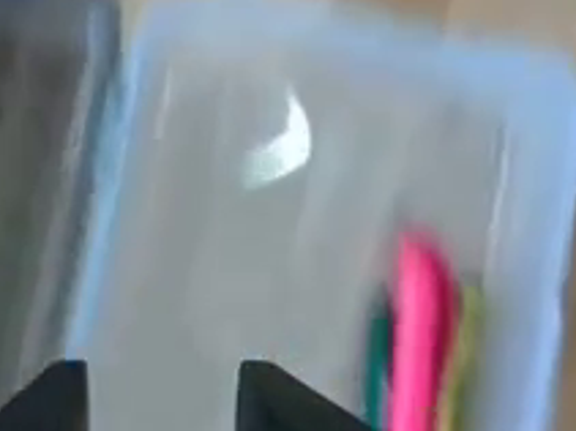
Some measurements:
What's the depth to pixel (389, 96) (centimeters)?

29.6 cm

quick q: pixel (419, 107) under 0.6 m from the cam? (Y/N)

Y

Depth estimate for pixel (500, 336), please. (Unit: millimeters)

296 mm

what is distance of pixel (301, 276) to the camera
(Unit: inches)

11.4 in

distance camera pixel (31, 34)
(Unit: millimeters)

286 mm

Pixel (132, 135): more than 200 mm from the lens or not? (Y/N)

Y

